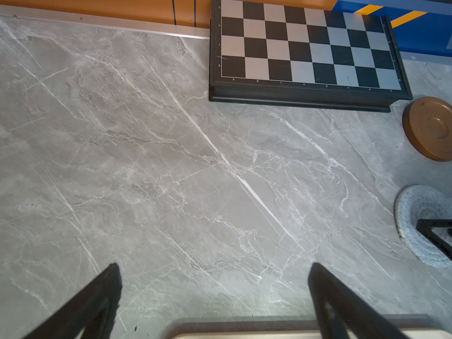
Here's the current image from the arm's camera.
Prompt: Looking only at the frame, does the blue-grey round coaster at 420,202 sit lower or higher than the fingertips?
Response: The blue-grey round coaster at 420,202 is higher in the frame.

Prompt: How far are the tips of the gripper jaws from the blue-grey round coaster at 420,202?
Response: It's 37.4 cm.

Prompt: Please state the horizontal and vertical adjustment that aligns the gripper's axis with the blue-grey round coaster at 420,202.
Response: Move 31.9 cm to the right and 9.0 cm down.

